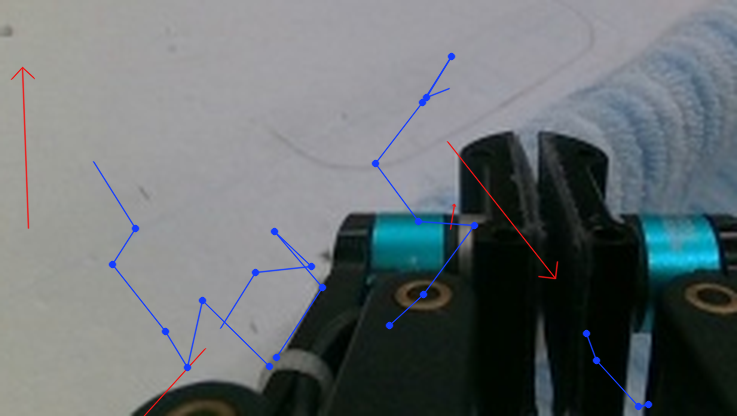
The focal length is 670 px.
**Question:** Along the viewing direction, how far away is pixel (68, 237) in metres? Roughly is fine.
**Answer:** 0.19

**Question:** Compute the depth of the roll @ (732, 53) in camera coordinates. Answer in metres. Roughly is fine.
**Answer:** 0.19

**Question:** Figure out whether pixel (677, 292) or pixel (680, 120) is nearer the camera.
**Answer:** pixel (677, 292)

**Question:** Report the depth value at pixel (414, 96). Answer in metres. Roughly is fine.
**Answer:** 0.23

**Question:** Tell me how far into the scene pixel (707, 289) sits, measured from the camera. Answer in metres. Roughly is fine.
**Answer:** 0.07

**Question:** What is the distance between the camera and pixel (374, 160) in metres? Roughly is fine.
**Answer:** 0.21

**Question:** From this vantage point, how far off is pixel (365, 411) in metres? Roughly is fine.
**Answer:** 0.06

